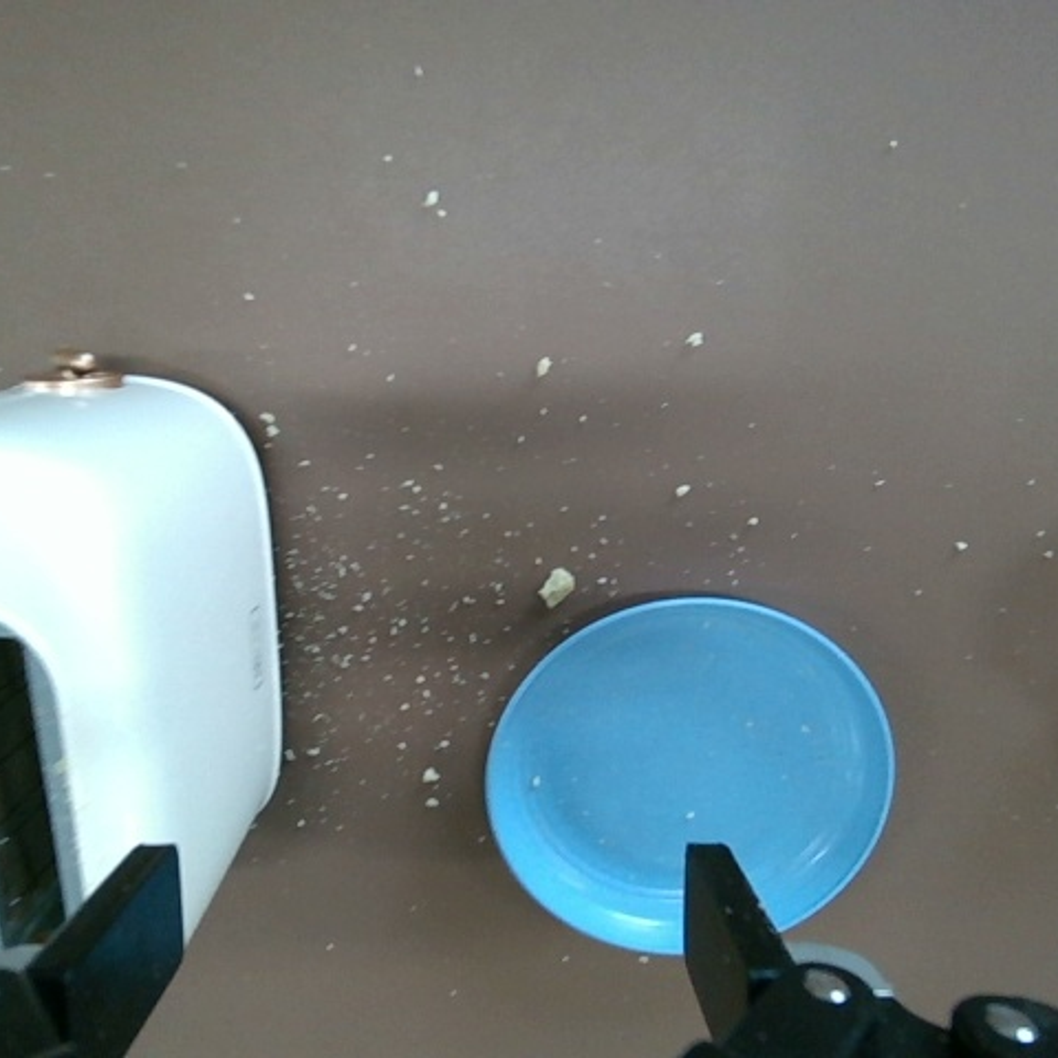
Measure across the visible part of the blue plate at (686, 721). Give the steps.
True size ≈ 19.8 cm
Edges: (489, 818), (887, 727)
Apparent size = √((887 − 489)² + (818 − 727)²) = 408 px
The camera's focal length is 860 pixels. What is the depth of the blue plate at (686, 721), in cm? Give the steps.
Depth = focal length × true size ÷ apparent size = 860 × 19.8 ÷ 408 = 41.7 cm
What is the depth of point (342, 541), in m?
0.412
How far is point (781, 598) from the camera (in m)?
0.414
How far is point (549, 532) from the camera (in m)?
0.408
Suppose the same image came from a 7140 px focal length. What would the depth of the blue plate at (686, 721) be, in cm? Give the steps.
Depth = focal length × true size ÷ apparent size = 7140 × 19.8 ÷ 408 = 346.5 cm
